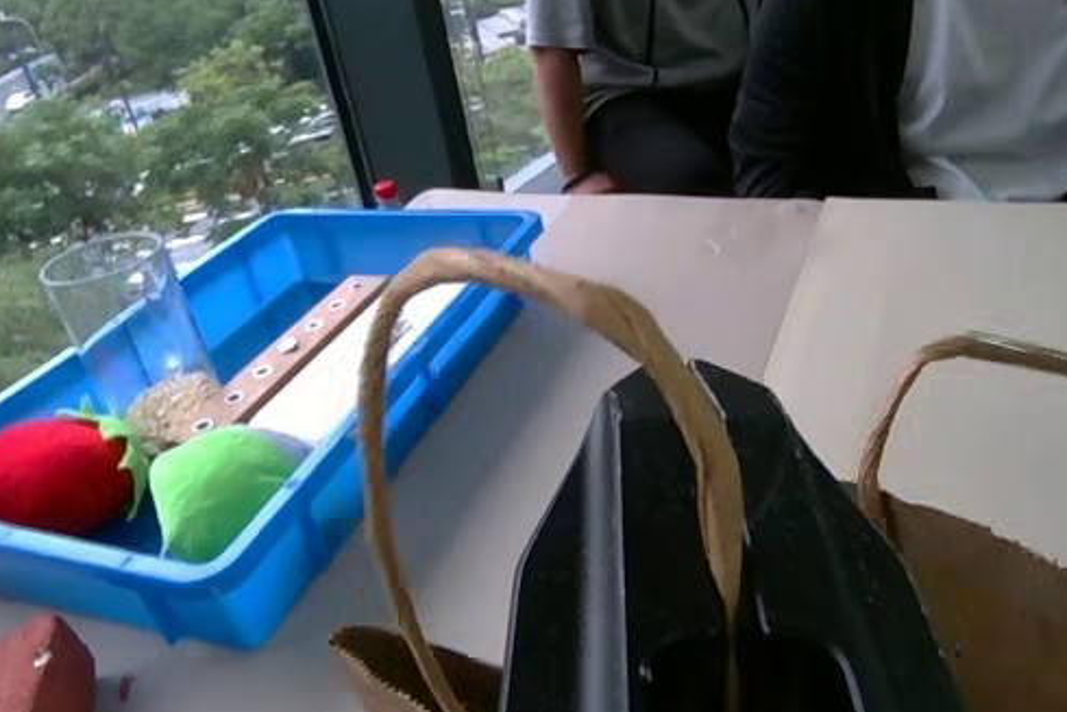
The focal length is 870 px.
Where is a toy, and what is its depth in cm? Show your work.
Position in the image: (218, 480)
Edges: (163, 535), (257, 429)
Apparent span = √((257 - 163)² + (535 - 429)²) = 142 px
True span ≈ 6.1 cm
Distance = focal length · true span / apparent span = 870 · 6.1 / 142 = 37.4 cm
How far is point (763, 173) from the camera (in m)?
0.911
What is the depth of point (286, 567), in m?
0.368
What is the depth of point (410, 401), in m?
0.463
